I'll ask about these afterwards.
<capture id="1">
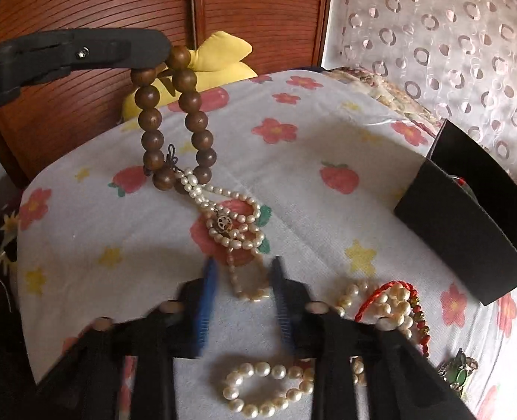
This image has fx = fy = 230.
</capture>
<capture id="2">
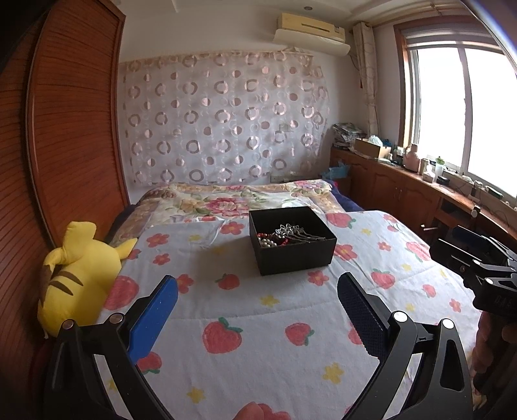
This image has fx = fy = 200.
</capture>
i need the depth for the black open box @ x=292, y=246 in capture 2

29.6 centimetres

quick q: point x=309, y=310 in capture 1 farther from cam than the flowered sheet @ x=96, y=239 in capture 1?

no

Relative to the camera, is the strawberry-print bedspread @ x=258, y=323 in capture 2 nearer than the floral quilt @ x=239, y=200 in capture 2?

yes

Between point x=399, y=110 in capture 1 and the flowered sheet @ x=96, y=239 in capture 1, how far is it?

120.8 centimetres

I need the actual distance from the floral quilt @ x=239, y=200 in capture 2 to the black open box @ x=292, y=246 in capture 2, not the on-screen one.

101.7 centimetres

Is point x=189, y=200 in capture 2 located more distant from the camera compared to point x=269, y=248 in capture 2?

yes

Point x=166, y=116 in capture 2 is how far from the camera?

171.8 centimetres

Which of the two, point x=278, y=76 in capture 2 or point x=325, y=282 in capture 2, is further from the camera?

point x=278, y=76 in capture 2

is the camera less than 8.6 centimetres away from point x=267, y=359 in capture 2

no

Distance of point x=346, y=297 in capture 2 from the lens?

9.6 centimetres

